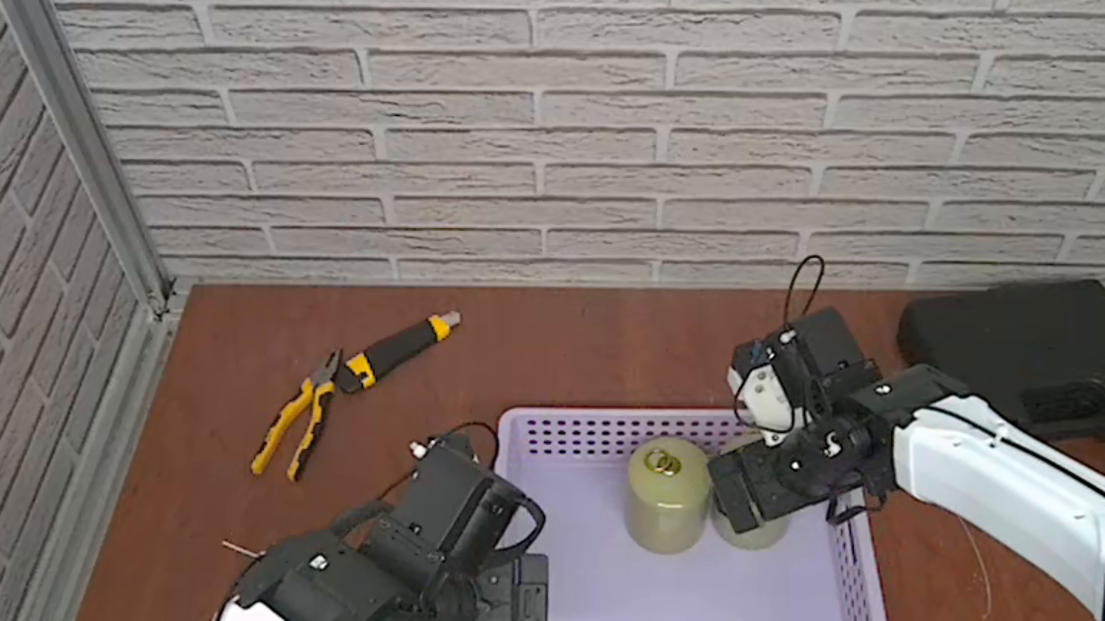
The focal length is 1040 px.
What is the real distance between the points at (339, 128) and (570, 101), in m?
0.25
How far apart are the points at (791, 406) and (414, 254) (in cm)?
62.3
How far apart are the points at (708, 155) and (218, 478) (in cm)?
61.6
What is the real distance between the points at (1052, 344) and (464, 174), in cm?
66.4
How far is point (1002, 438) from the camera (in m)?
0.63
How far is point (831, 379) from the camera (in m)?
0.75
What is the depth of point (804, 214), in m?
1.19
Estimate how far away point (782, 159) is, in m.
1.13
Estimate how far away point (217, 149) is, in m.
1.12
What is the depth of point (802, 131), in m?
1.10
